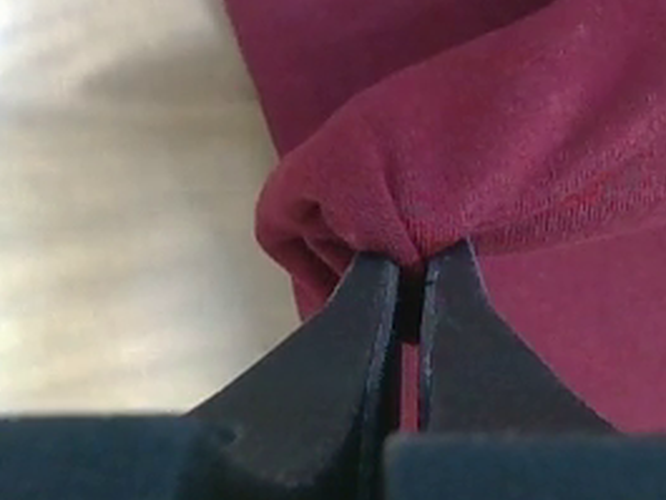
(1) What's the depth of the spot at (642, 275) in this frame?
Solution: 0.245 m
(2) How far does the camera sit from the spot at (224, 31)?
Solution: 0.221 m
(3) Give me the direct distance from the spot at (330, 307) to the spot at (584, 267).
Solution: 0.143 m
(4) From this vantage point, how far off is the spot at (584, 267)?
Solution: 0.239 m
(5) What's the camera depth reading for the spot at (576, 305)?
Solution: 0.241 m
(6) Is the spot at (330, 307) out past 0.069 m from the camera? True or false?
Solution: true
